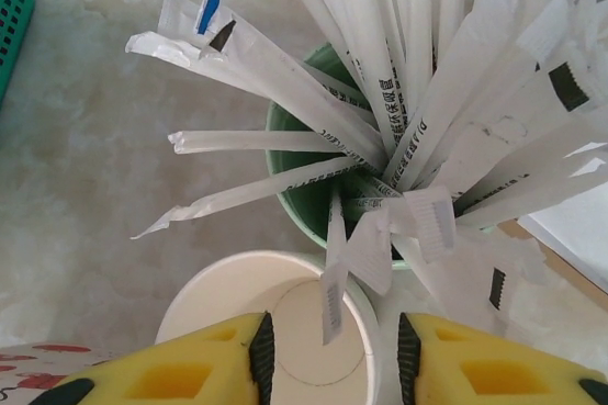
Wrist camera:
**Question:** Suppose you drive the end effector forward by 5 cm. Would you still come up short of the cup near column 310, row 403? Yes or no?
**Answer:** yes

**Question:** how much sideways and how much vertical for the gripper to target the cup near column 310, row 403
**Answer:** Just 1.4 cm to the left and 15.4 cm down.

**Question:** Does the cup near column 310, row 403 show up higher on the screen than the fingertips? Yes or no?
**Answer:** No.

